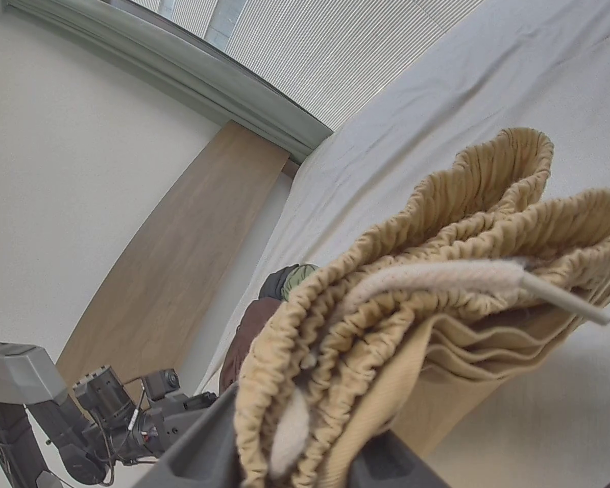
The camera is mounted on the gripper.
The spot at pixel (x=98, y=61) to the spot at pixel (x=169, y=327), how far? Use inches. Tell me briefly.

Around 61.5 inches, point to point.

In this picture, how far from the camera is the spot at pixel (x=116, y=245)? Use inches. Answer in a sentence.

That's 35.4 inches.

Give the depth of the spot at pixel (x=133, y=341) relative to the camera. Use inches. Tell me briefly.

30.8 inches from the camera.

Is the camera more than 57 inches away from the spot at pixel (x=169, y=327)?

Nope

I need the actual distance from the spot at pixel (x=144, y=122) to the spot at pixel (x=150, y=197), not the on-screen one. Use inches. Tell me briefly.

About 17.8 inches, straight-line.

What is the distance between the spot at pixel (x=133, y=341) and the spot at pixel (x=116, y=245), measured point to point? Use inches. Tell me briefly.

Approximately 15.3 inches.

How far does the spot at pixel (x=243, y=99) lie from the point of view of this shot? Use inches. Tell me briefly.

Depth: 46.6 inches.

What's the camera's distance to the spot at pixel (x=150, y=197)? Use inches. Tell me briefly.

Estimated at 40.9 inches.

